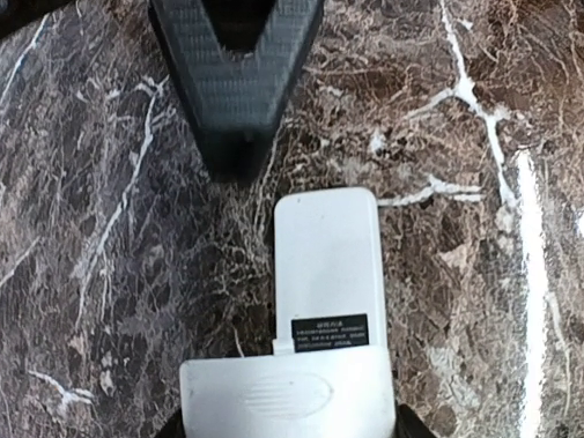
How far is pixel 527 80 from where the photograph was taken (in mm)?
210

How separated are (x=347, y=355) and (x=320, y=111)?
18.2 centimetres

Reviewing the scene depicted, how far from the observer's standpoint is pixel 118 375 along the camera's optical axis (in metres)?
0.222

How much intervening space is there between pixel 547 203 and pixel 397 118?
3.97 inches

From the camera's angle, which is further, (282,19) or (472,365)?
(472,365)

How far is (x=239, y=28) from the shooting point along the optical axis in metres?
0.126

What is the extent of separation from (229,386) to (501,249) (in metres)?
0.165

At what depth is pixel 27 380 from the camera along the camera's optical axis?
0.785ft

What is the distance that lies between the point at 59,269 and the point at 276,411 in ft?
0.805

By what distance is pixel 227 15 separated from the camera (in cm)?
12.0

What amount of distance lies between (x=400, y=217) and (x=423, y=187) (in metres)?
0.022

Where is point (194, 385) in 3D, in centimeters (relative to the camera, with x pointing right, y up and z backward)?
(-2.2, -3.8, -8.2)

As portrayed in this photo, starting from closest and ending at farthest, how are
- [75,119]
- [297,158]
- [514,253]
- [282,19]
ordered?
[282,19], [514,253], [297,158], [75,119]

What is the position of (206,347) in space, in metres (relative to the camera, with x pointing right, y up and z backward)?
(-0.048, -0.073, -0.214)

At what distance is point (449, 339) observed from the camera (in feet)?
0.601

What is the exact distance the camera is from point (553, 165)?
0.630ft

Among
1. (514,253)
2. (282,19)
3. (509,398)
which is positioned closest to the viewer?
(282,19)

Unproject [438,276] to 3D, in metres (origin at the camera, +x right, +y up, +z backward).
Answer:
(0.076, -0.030, -0.194)

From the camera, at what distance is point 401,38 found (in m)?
0.241

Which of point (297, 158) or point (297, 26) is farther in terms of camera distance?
point (297, 158)

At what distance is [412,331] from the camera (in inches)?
7.45

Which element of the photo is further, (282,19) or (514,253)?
(514,253)

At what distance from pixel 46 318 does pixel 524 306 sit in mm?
311
